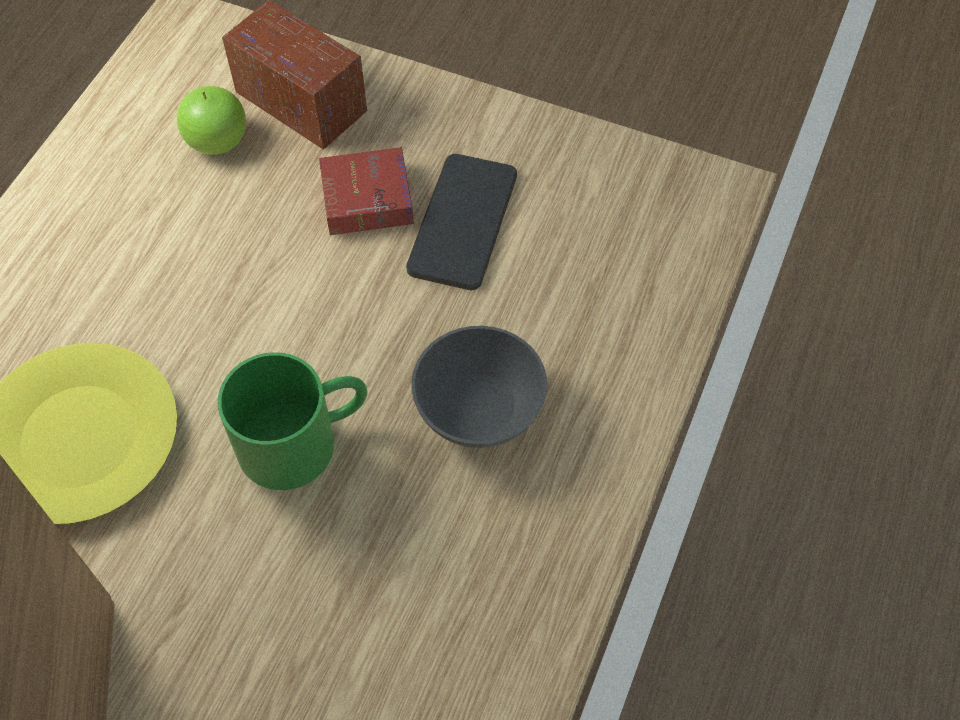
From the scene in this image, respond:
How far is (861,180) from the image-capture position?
2270 mm

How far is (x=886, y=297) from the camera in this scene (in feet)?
7.01

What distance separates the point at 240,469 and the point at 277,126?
0.39m

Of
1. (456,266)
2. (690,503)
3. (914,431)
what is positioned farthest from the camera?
(914,431)

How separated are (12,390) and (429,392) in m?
0.37

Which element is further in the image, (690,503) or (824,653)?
(824,653)

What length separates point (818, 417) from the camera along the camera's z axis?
2.01m

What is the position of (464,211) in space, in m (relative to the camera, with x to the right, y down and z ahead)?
(-0.015, -0.143, 1.164)

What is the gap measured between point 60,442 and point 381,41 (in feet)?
5.23

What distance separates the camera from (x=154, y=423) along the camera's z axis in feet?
3.42

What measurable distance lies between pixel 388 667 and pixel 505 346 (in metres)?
0.29

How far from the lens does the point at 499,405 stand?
1.06 meters

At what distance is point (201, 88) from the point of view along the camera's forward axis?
1.18 meters

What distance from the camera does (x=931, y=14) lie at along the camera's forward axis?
8.175ft

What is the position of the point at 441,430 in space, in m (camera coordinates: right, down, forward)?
(-0.032, 0.059, 1.004)

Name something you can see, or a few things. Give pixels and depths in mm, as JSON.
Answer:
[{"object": "plate", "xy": [85, 427], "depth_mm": 1050}]

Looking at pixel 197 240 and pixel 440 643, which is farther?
pixel 197 240

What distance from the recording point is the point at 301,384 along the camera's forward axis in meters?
1.02
